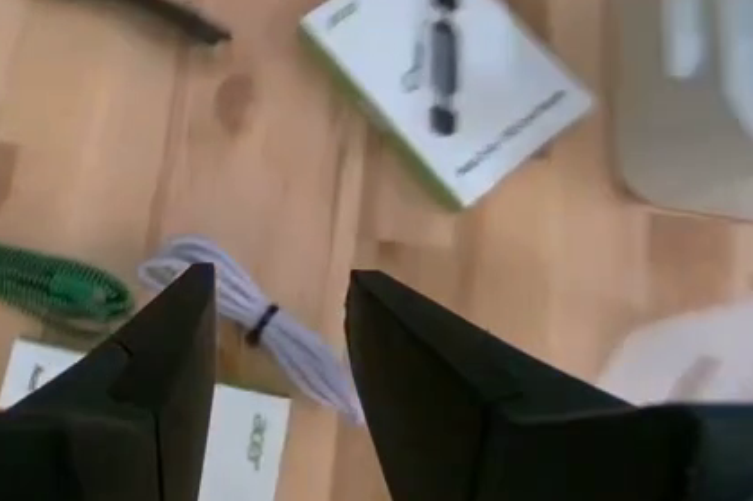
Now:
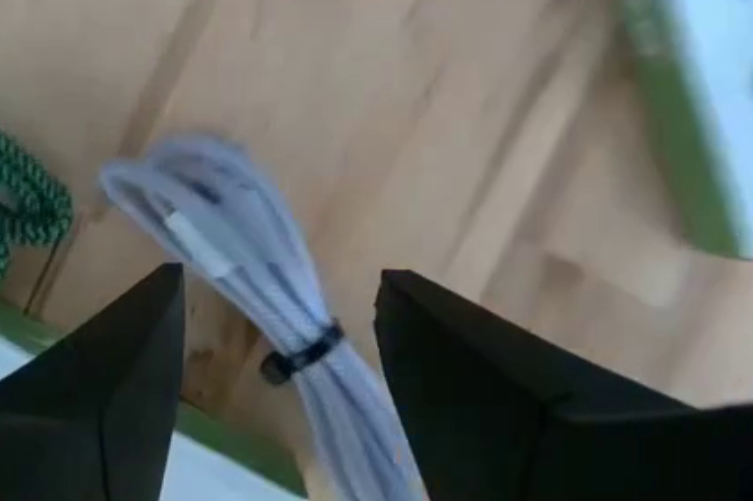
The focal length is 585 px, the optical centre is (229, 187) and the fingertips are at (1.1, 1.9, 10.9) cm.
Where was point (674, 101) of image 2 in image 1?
[401, 146]
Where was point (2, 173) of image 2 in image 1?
[94, 284]
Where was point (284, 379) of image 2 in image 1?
[257, 341]
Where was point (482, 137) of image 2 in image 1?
[323, 194]
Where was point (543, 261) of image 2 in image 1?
[377, 245]
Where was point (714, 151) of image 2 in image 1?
[425, 164]
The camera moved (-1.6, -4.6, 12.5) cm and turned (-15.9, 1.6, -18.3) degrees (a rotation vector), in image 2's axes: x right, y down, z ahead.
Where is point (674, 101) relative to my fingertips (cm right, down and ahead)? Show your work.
Same point in image 1: (401, 146)
Lens distortion: small
Without the rotation = (401, 146) rotated by (15.9, -1.6, 18.3) degrees = (422, 37)
Disparity in x = 422 - 674 = -252 px
Pixels from centre = 422 - 229 = 193 px
Depth = (focal length × move right - pixels from centre × move ahead) / disparity = (585 × (-1.6) - 193 × 12.5) / (-252) = (-936 - 2412.5) / (-252) = -3348.5 / (-252) = 13.3 cm
Right of the camera ≈ 10.3 cm
Down from the camera ≈ -2.0 cm
Offset = (right, down, depth) - fingertips = (10.3, -2.0, 13.3) - (1.1, 1.9, 10.9) = (9.2, -3.9, 2.4) cm
Between the fingers? no
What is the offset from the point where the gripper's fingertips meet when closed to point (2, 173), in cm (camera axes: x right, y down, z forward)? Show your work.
Same point in image 1: (94, 284)
Lens distortion: small
Without the rotation = (94, 284) rotated by (15.9, -1.6, 18.3) degrees = (78, 73)
Disparity in y = 73 - 173 = -100 px
Pixels from centre = 73 - 187 = -114 px
Depth = (focal length × move down - pixels from centre × move ahead) / disparity = (585 × (-4.6) - (-114) × 12.5) / (-100) = (-2691 - (-1425)) / (-100) = -1266 / (-100) = 12.7 cm
Right of the camera = (x - centre x) × depth / focal length = (2 - 229) × 12.7 / 585 = -4.9 cm
Down from the camera = (y - centre y) × depth / focal length = (173 - 187) × 12.7 / 585 = -0.3 cm
Offset = (right, down, depth) - fingertips = (-4.9, -0.3, 12.7) - (1.1, 1.9, 10.9) = (-6.0, -2.2, 1.8) cm
Between the fingers? no
